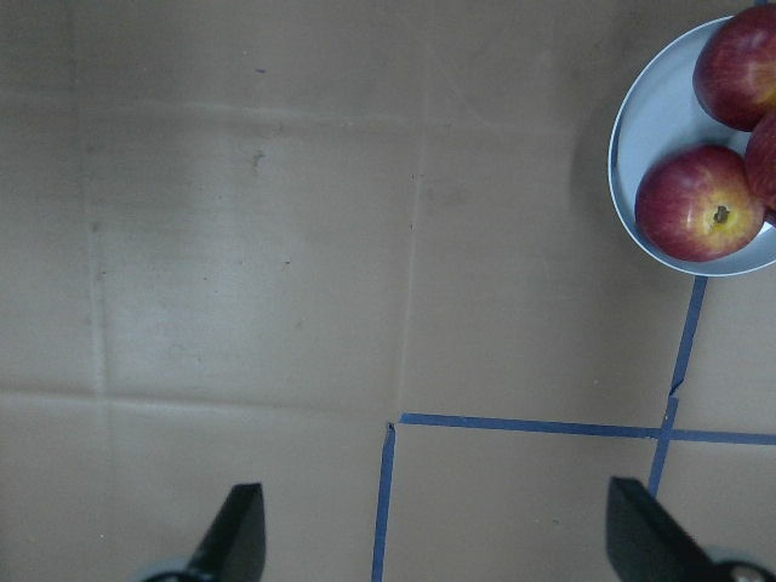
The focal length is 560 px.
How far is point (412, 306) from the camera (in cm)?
44.9
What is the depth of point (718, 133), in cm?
40.6
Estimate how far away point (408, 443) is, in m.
0.481
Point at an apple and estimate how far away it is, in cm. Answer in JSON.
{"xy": [699, 212], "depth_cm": 36.3}
